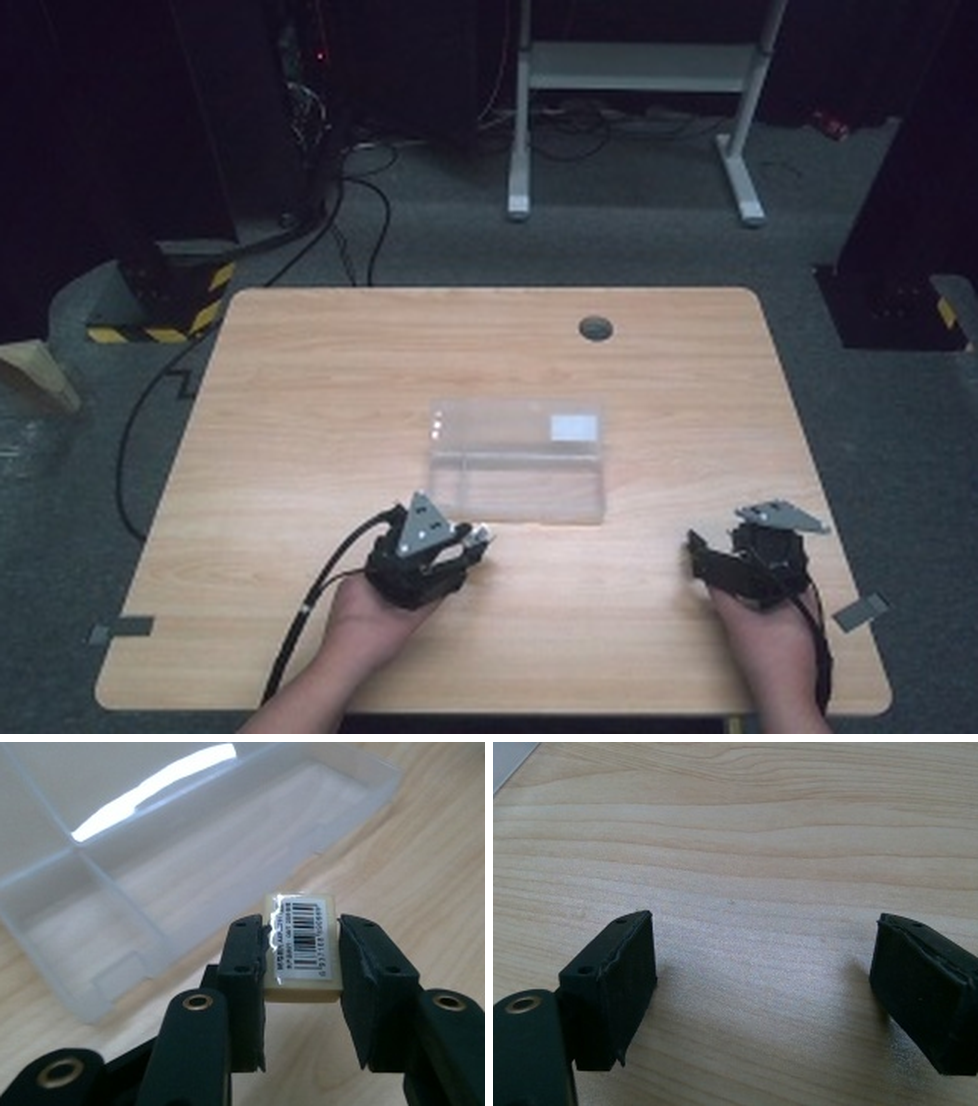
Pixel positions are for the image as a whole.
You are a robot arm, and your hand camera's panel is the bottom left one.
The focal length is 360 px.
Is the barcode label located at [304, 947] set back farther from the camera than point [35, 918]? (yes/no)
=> no
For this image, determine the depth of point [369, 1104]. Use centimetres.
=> 12.2 cm
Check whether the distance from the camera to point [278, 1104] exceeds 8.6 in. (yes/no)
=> no
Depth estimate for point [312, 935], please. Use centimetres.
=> 10.4 cm
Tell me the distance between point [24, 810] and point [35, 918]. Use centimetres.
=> 4.9 cm
